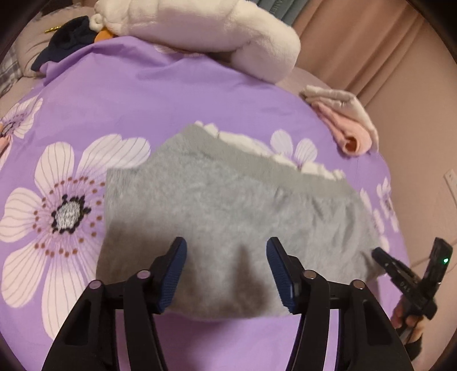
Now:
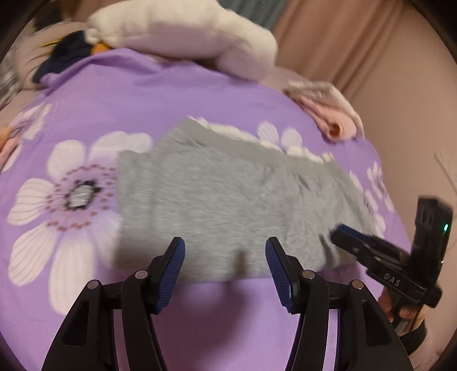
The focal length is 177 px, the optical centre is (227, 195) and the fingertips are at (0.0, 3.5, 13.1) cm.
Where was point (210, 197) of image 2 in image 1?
[213, 225]
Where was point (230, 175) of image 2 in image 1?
[237, 196]
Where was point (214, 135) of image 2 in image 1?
[222, 146]
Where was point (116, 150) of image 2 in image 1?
[108, 160]
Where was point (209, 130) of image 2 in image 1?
[218, 140]
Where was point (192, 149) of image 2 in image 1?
[195, 162]
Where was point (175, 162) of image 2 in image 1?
[176, 176]
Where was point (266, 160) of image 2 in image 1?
[279, 180]
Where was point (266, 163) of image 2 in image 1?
[279, 184]
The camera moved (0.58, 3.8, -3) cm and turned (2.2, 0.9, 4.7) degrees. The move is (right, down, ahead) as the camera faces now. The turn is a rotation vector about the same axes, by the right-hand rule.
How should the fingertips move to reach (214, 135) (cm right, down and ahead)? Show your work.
In image 1: (222, 146)
Lens distortion: too large to triangulate
Depth ≈ 26.8 cm
Right of the camera ≈ -2.2 cm
Down from the camera ≈ -9.6 cm
From the fingertips = (right, down, depth) - fingertips = (-2.2, -9.6, 26.8) - (0.0, 3.5, 13.1) = (-2.2, -13.1, 13.7) cm
Is that point where the fingertips would close? no
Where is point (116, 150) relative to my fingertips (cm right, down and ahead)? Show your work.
In image 1: (108, 160)
Lens distortion: too large to triangulate
Depth ≈ 20.8 cm
Right of the camera ≈ -15.8 cm
Down from the camera ≈ -6.5 cm
From the fingertips = (right, down, depth) - fingertips = (-15.8, -6.5, 20.8) - (0.0, 3.5, 13.1) = (-15.8, -10.0, 7.7) cm
Is that point where the fingertips would close? no
